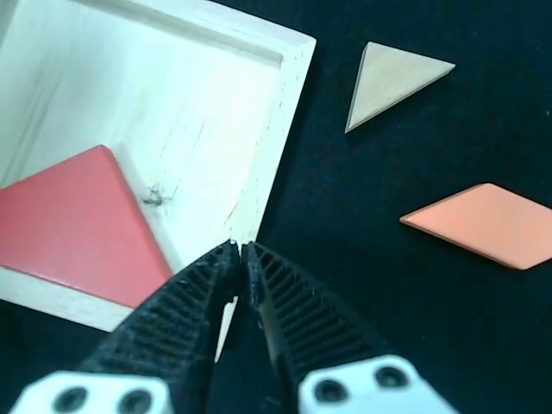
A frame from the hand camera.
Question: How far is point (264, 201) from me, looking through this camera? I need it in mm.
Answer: 151

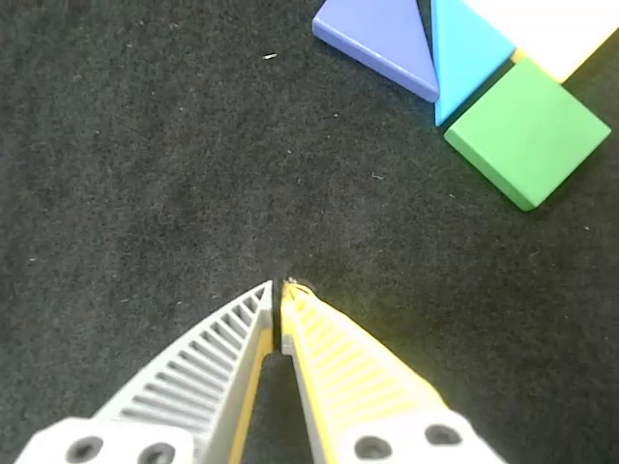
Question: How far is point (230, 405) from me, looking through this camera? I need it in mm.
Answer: 87

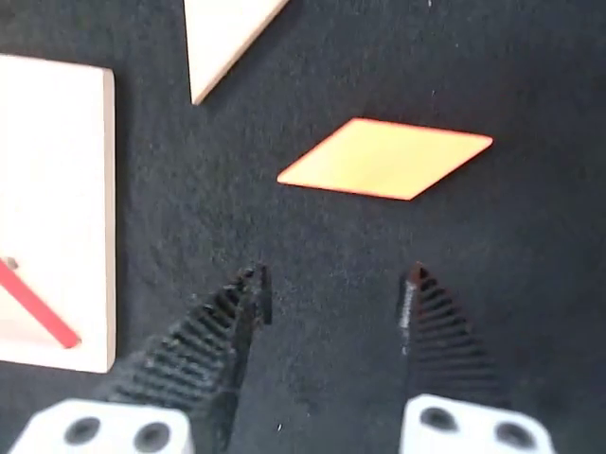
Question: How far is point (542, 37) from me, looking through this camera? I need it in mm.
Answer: 146

